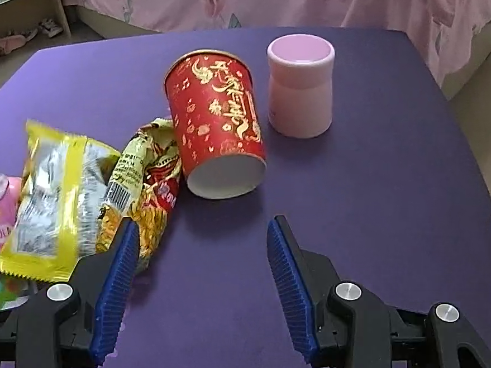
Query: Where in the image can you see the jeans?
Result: The camera can't see the jeans from here.
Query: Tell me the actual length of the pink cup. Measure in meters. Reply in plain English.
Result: Measured along its longest side, the pink cup is about 0.081 m.
